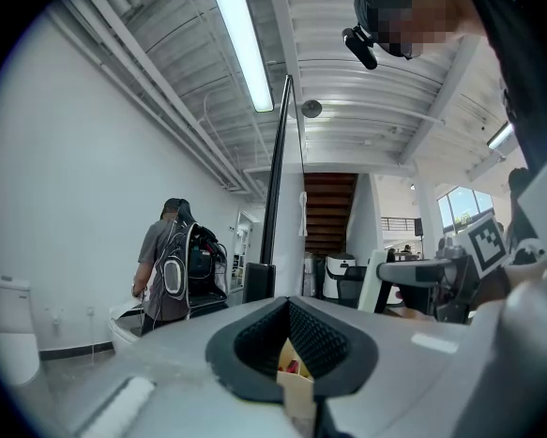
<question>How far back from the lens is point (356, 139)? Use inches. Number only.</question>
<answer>66.8</answer>
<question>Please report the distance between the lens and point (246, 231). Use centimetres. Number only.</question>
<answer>398.6</answer>
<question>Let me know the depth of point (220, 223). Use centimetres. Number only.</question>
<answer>287.9</answer>
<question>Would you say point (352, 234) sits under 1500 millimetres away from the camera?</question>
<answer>no</answer>
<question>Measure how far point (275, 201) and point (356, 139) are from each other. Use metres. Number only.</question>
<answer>2.201</answer>
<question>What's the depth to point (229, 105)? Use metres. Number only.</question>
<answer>1.498</answer>
